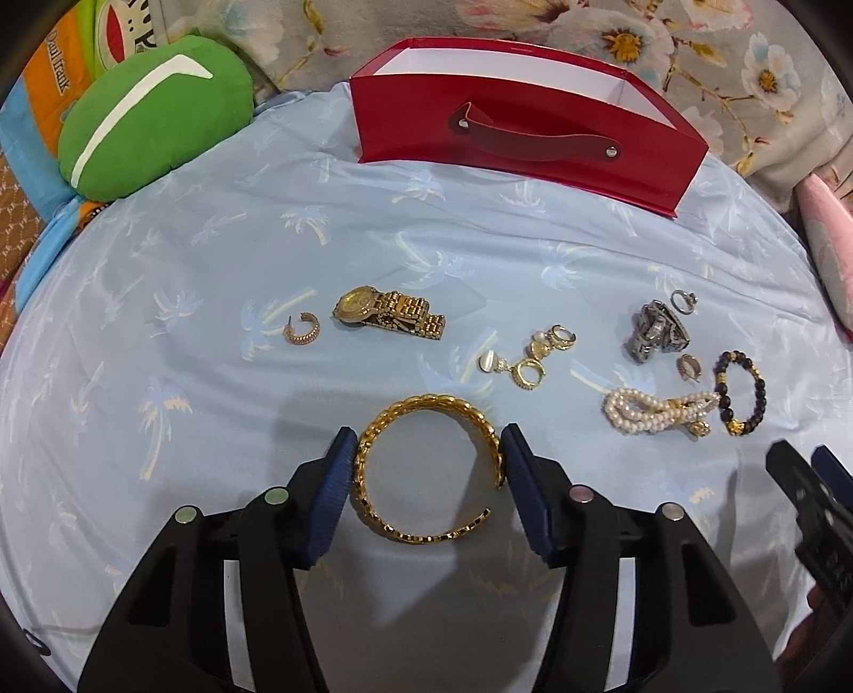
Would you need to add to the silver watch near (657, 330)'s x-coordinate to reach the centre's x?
no
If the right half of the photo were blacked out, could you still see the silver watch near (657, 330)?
no
